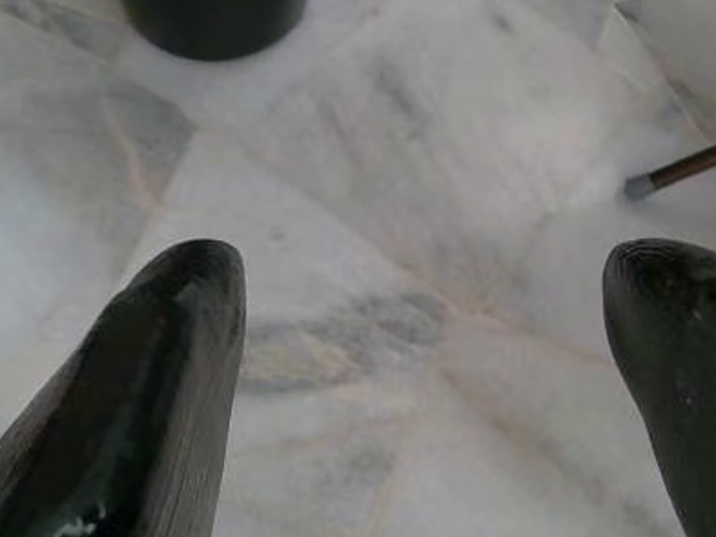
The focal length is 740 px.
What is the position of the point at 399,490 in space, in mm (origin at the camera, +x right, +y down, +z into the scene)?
(39, 209, 709)

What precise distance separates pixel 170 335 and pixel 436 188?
0.757 meters

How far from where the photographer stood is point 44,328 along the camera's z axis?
73.0 cm

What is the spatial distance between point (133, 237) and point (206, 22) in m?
0.241

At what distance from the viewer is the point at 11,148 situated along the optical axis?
0.796m

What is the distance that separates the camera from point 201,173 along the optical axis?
80.1cm

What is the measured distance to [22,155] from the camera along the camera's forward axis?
2.606ft

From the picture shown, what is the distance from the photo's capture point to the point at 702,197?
0.839 m

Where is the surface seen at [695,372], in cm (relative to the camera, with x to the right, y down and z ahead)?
(3.5, 1.1, 8.0)

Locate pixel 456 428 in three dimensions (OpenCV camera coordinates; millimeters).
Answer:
(95, 156, 732)

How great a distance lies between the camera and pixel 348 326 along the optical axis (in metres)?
0.756

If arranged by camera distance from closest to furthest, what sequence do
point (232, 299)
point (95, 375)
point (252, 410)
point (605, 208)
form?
point (95, 375) → point (232, 299) → point (252, 410) → point (605, 208)

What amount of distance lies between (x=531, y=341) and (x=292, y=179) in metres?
0.303

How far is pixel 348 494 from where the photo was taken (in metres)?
0.703

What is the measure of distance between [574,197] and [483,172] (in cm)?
10.3

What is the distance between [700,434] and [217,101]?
0.805m

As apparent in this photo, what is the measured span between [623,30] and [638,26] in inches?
0.78

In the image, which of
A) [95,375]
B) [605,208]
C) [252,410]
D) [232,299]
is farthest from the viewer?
[605,208]

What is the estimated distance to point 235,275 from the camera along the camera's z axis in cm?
9.5

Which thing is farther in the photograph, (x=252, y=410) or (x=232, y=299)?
(x=252, y=410)

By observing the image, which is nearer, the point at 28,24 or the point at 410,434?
the point at 410,434

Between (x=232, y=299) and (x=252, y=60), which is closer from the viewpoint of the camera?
(x=232, y=299)

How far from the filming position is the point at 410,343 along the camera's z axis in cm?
75.5
